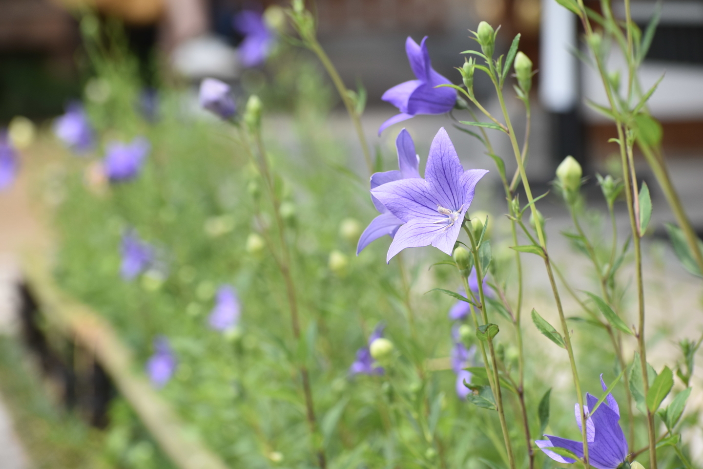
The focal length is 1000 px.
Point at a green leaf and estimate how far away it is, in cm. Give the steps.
Position in the image: (645, 208)
Endpoints: (642, 235), (645, 182)
Apparent size = sqrt((645 - 642)^2 + (235 - 182)^2) = 53 px
Physical size ≈ 2.4 cm
Depth = focal length * physical size / apparent size = 1000 * 2.4 / 53 = 45.3 cm
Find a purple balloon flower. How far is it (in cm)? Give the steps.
Position in the image: (430, 200)
Endpoints: (389, 261), (455, 151)
Apparent size = sqrt((455 - 389)^2 + (261 - 151)^2) = 128 px
Physical size ≈ 5.7 cm
Depth = focal length * physical size / apparent size = 1000 * 5.7 / 128 = 44.5 cm
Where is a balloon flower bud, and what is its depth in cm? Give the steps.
Position in the image: (569, 176)
Endpoints: (568, 156), (570, 200)
Apparent size = sqrt((570 - 568)^2 + (200 - 156)^2) = 44 px
Physical size ≈ 2.0 cm
Depth = focal length * physical size / apparent size = 1000 * 2.0 / 44 = 45.5 cm
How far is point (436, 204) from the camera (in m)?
0.453
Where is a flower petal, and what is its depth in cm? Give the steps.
Position in the image: (445, 172)
Endpoints: (439, 129), (453, 210)
Apparent size = sqrt((453 - 439)^2 + (210 - 129)^2) = 82 px
Physical size ≈ 3.6 cm
Depth = focal length * physical size / apparent size = 1000 * 3.6 / 82 = 43.9 cm
